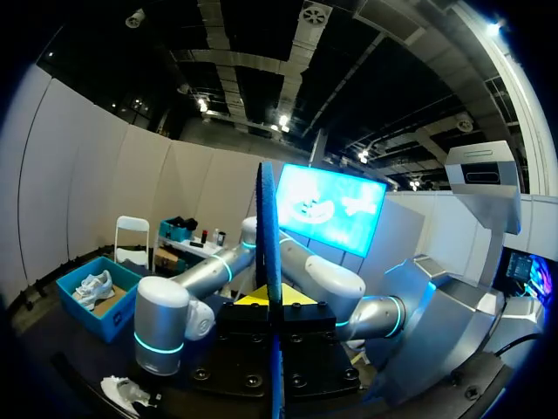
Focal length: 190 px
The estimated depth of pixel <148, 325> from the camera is twenty centimetres.
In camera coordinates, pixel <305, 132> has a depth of five hundred ninety-five centimetres.
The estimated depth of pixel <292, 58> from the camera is two hundred ninety-one centimetres.
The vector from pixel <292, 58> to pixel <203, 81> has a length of two hundred ninety-nine centimetres.
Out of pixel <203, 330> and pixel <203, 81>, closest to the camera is pixel <203, 330>.
